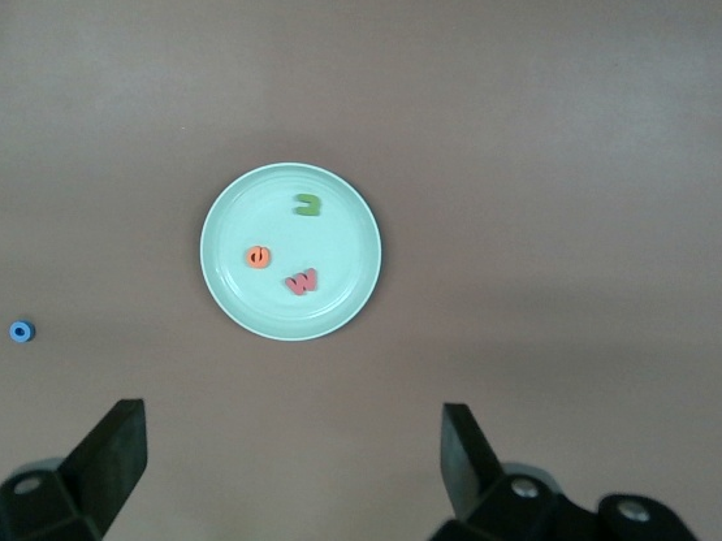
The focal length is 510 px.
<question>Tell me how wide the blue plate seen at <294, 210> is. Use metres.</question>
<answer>I'd say 0.198 metres.</answer>
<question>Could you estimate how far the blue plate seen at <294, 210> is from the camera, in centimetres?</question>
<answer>56.5 centimetres or so.</answer>
